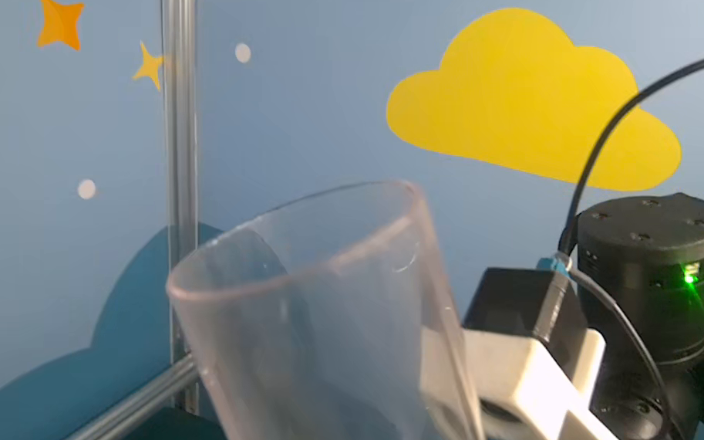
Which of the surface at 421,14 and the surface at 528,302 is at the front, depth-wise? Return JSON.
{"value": "surface at 528,302"}
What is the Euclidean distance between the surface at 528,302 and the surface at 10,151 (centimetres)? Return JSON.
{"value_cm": 63.4}
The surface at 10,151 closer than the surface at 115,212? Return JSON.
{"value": true}
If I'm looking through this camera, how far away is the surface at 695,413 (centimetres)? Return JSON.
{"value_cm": 22.7}
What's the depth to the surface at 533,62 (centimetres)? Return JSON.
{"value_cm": 62.5}
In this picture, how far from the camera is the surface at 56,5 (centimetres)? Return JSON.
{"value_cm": 62.5}
